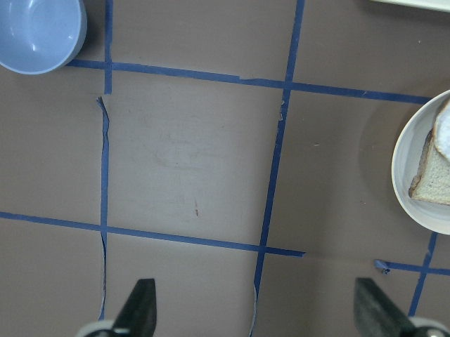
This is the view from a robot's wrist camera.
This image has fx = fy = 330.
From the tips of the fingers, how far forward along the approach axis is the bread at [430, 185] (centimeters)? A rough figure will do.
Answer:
Something like 27 cm.
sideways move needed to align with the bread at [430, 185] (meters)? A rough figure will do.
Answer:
For the bread at [430, 185]: 0.25 m to the right.
